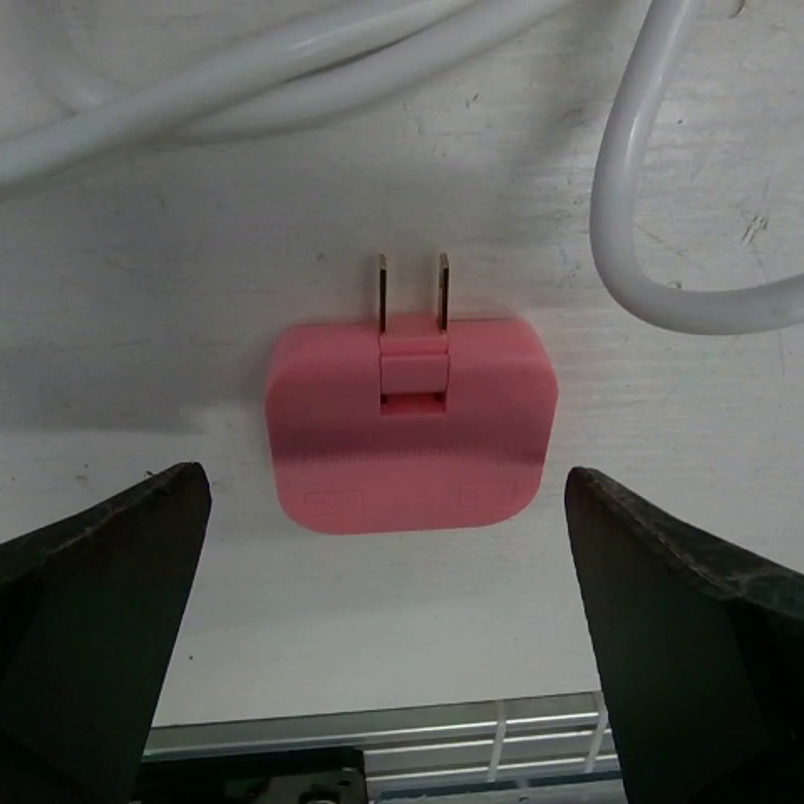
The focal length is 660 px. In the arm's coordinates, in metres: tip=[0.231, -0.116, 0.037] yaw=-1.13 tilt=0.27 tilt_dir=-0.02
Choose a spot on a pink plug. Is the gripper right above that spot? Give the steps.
Pink plug: at (411, 422)
Spot straight below the gripper: (382, 467)
Gap right in the image ≈ 0.007 m
Gap up in the image ≈ 0.012 m
Image right, in the arm's axes = (cos(yaw), sin(yaw)) = (cos(-1.13), sin(-1.13)) = (0.427, -0.904)
Image up, in the arm's axes = (-sin(yaw), cos(yaw)) = (0.904, 0.427)
Move = gap right * image right + gap up * image up = 0.007 * (0.427, -0.904) + 0.012 * (0.904, 0.427) = (0.014, -0.001) m
New position = tip + move = (0.231, -0.116) + (0.014, -0.001) = (0.245, -0.117) m
Distance to move = sqrt(0.014^2 + (-0.001)^2) = 0.014 m
Lined up (within 0.02 m)? 0.014 < 0.02, so yes
